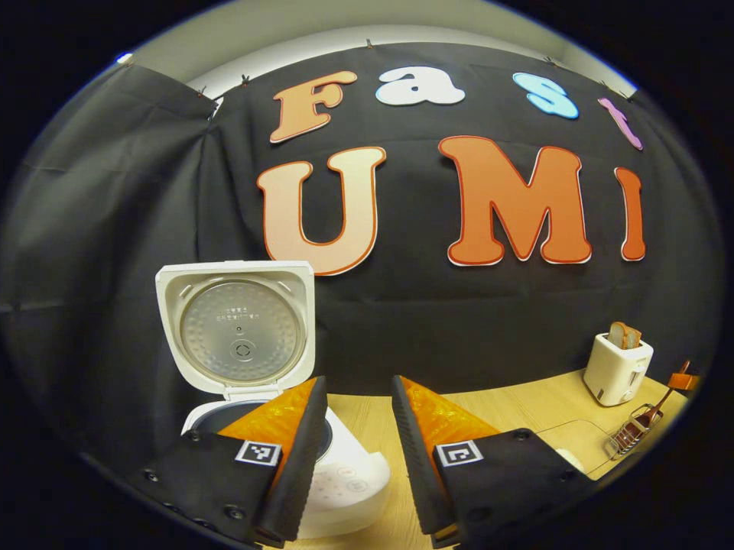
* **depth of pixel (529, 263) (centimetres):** 41.3
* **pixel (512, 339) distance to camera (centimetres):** 46.7
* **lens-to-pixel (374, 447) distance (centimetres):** 39.5
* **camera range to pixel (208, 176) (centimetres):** 67.2
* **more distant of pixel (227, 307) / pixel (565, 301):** pixel (565, 301)
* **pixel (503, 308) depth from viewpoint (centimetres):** 44.9
